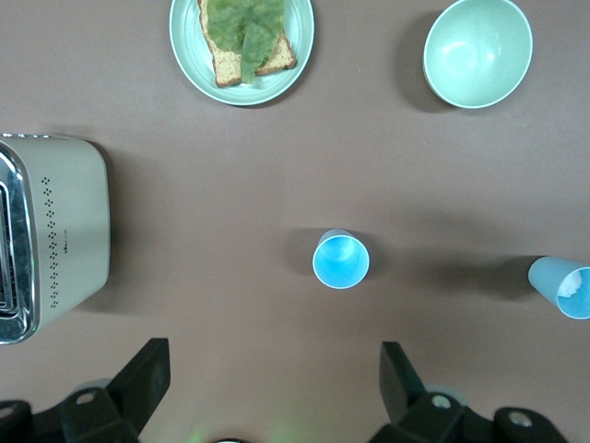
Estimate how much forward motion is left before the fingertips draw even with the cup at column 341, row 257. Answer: 402 mm
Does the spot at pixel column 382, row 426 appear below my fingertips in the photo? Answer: yes
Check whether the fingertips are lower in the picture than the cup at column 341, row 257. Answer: yes
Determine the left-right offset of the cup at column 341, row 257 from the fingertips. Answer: 79 mm right
